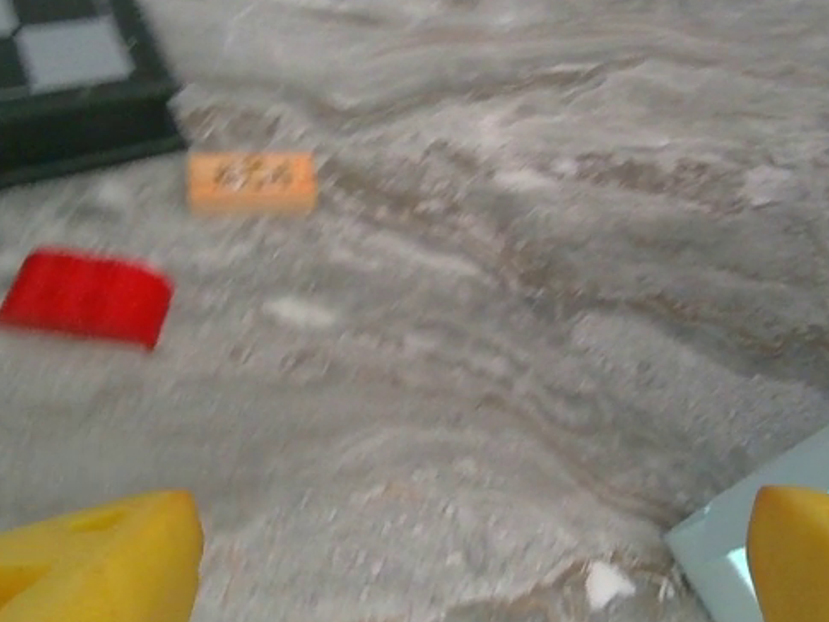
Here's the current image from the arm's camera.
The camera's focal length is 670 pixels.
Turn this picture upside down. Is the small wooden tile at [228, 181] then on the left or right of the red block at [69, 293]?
left
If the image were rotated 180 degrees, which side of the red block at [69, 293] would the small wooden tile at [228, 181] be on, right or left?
left
